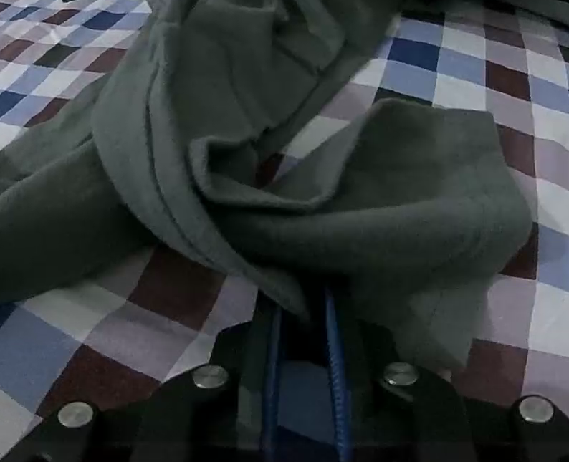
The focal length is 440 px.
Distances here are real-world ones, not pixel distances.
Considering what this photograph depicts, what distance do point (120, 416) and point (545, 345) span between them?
0.12m

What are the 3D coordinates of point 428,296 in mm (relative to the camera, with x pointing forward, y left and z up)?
(129, -43, -21)

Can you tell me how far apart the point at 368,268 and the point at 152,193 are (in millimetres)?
59

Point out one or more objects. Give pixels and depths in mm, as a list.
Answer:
- dark green garment (281, 24): 181 mm

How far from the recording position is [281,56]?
0.581ft

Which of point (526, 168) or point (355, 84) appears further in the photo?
point (355, 84)

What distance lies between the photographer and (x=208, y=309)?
127 mm

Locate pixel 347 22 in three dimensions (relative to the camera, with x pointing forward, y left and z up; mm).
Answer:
(199, -31, 102)

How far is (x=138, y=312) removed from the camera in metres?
0.12

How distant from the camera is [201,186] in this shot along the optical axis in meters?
0.10

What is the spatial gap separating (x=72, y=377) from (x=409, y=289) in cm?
9.8

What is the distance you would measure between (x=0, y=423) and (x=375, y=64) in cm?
20.2

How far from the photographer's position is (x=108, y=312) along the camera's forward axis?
119 mm

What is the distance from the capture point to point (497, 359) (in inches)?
4.73

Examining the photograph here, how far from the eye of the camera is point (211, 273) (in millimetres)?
135

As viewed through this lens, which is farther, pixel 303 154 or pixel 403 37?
pixel 403 37

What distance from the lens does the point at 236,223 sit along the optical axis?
4.14 inches
